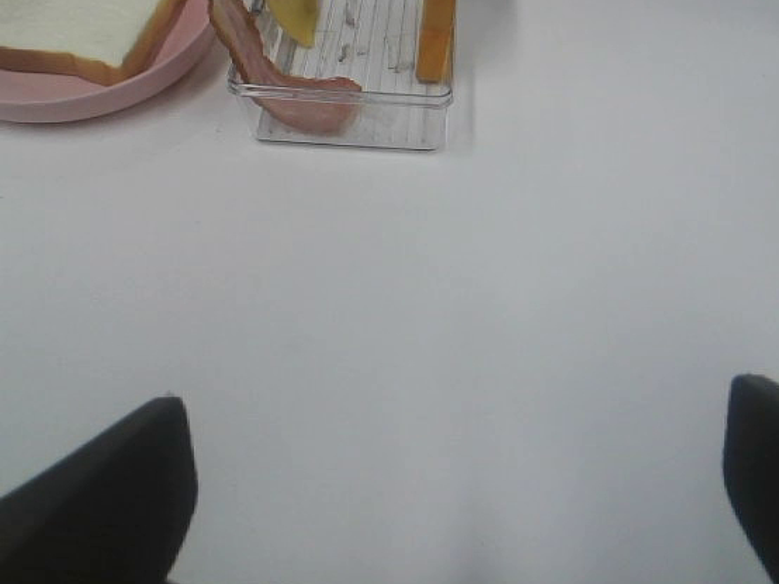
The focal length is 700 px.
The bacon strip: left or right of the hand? Left
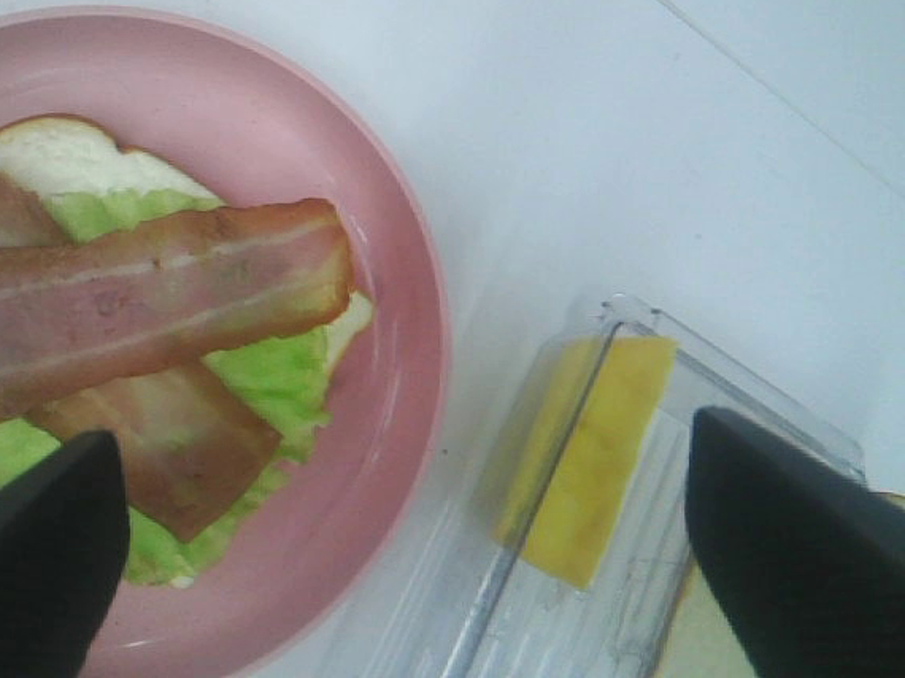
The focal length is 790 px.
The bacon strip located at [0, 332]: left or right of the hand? Left
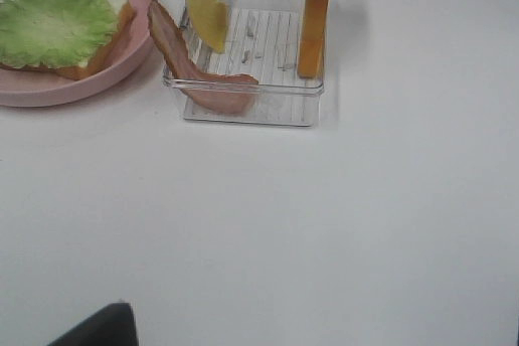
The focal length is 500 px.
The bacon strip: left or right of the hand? Left
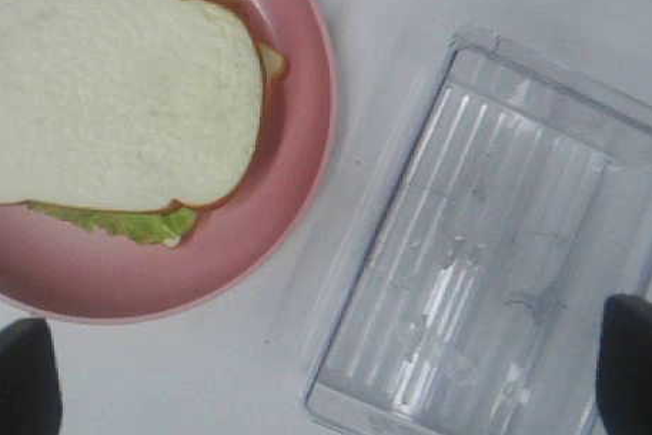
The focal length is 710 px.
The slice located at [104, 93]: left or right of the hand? Left
